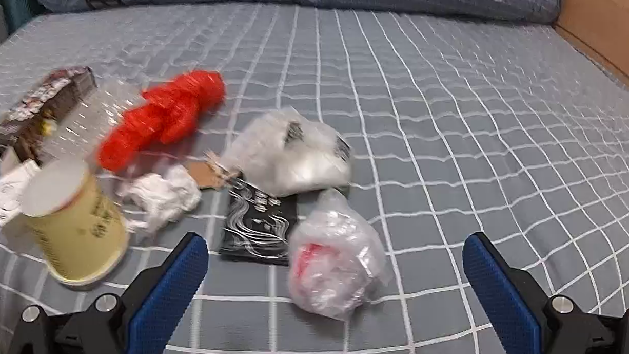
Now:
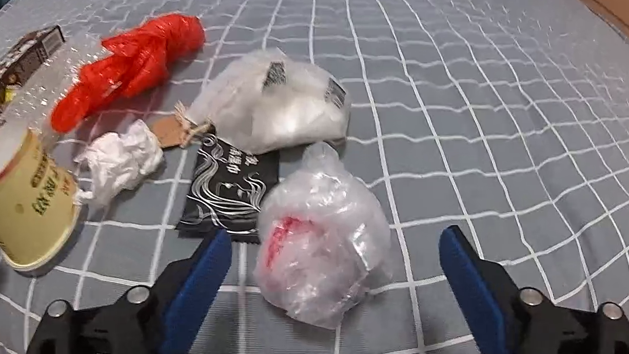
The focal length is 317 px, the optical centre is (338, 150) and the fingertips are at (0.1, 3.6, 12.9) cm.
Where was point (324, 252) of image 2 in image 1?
[339, 269]
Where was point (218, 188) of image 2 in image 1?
[250, 223]
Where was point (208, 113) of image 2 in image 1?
[237, 162]
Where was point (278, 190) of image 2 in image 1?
[303, 224]
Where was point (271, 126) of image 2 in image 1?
[291, 175]
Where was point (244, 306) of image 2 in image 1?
[276, 312]
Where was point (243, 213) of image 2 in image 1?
[271, 242]
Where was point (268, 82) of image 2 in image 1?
[288, 139]
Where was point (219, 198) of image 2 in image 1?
[251, 230]
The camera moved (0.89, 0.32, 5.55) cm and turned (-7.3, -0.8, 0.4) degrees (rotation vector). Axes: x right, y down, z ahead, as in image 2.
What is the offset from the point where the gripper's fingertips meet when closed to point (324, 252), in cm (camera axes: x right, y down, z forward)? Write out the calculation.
Same point in image 1: (339, 269)
Lens distortion: too large to triangulate
Depth by eye ≈ 11.7 cm
Right of the camera = (x − centre x) × depth ÷ focal length = (324 − 338) × 11.7 ÷ 317 = -0.5 cm
Down from the camera = (y − centre y) × depth ÷ focal length = (252 − 150) × 11.7 ÷ 317 = 3.8 cm
Offset = (right, down, depth) − fingertips = (-0.5, 3.8, 11.7) − (0.1, 3.6, 12.9) = (-0.6, 0.2, -1.2) cm
Between the fingers? yes
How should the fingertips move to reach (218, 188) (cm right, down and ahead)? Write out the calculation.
Same point in image 1: (250, 223)
Lens distortion: small
With the camera's turn undone = (250, 223) rotated by (7.3, 0.8, -0.4) degrees = (257, 182)
Shift in x = 257 − 218 = 39 px
Pixels from centre = 257 − 338 = -81 px
Depth = (focal length × move right − pixels from centre × move ahead) ÷ shift = (317 × 0.89 − (-81) × 5.55) ÷ 39 = (282.13 − (-449.55)) ÷ 39 = 731.68 ÷ 39 = 18.8 cm
Right of the camera ≈ -7.5 cm
Down from the camera ≈ 2.4 cm
Offset = (right, down, depth) − fingertips = (-7.5, 2.4, 18.8) − (0.1, 3.6, 12.9) = (-7.6, -1.2, 5.9) cm
Between the fingers? no
